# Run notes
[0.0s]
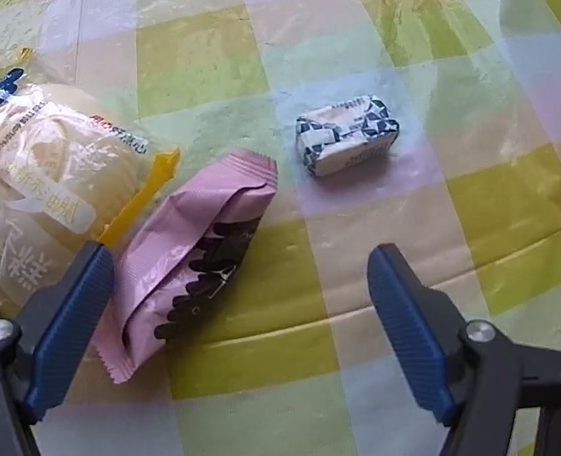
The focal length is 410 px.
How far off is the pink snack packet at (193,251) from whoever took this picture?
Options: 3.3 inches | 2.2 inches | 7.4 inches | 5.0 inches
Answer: 5.0 inches
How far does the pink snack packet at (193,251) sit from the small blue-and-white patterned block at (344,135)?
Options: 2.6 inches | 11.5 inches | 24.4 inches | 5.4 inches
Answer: 2.6 inches
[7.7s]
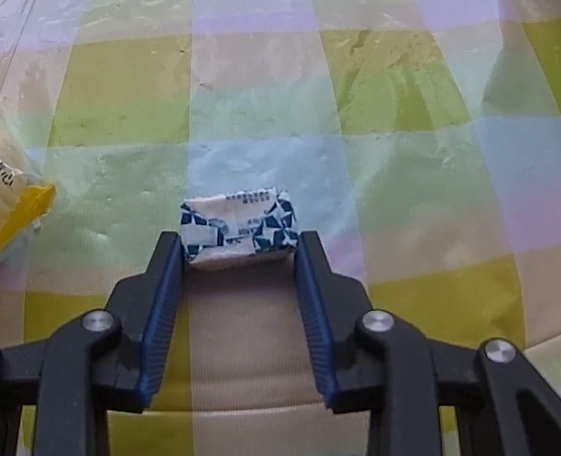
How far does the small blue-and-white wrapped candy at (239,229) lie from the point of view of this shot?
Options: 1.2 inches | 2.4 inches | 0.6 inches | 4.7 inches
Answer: 4.7 inches
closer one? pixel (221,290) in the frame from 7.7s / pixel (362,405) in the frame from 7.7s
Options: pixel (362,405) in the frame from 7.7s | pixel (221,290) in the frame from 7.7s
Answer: pixel (362,405) in the frame from 7.7s
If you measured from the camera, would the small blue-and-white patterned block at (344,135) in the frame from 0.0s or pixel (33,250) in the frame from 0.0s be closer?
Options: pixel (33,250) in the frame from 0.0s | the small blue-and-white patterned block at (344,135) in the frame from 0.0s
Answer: pixel (33,250) in the frame from 0.0s
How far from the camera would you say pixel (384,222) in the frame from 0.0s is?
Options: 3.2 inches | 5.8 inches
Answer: 5.8 inches
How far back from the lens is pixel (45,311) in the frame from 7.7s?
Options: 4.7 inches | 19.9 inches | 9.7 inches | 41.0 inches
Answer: 4.7 inches
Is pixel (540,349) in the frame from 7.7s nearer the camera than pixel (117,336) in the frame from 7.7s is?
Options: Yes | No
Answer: No
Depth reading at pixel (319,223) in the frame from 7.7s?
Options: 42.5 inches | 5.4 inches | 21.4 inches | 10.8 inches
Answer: 5.4 inches
